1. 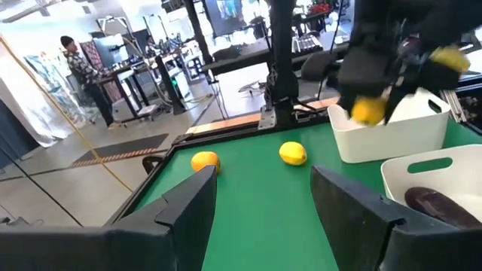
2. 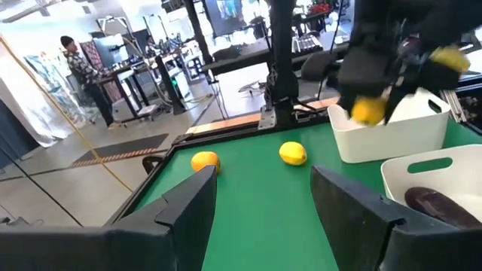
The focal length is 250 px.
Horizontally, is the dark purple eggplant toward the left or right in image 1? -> Right
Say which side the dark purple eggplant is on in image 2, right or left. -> Right
